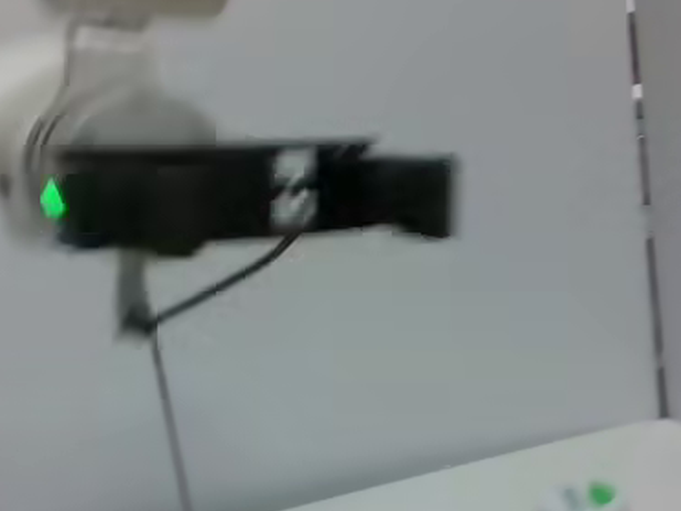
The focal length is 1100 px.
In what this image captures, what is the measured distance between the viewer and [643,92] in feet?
2.863

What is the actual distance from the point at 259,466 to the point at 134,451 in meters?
0.100

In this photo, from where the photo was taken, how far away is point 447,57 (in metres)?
0.843

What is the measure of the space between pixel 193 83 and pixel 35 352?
22.7cm

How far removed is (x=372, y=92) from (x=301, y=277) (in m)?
0.150

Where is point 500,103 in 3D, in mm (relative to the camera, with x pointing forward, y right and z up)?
(859, 123, 116)

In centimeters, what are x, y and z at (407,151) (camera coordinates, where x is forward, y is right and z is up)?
(85.0, 5.1, 7.9)

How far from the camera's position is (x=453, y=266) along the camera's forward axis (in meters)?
0.880

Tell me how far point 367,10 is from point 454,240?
18.9cm

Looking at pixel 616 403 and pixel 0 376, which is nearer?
pixel 0 376

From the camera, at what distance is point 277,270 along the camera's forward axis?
0.853 meters

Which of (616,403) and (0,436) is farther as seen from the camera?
(616,403)

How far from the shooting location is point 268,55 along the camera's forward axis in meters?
0.813

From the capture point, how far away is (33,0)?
76.5cm

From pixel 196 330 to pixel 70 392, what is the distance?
0.104 m

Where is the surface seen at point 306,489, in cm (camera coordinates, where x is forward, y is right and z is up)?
(89.4, -2.8, -19.1)

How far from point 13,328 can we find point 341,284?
0.809 feet

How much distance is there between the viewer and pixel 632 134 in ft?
2.910

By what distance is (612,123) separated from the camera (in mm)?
882

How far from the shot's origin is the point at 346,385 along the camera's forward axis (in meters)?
0.883
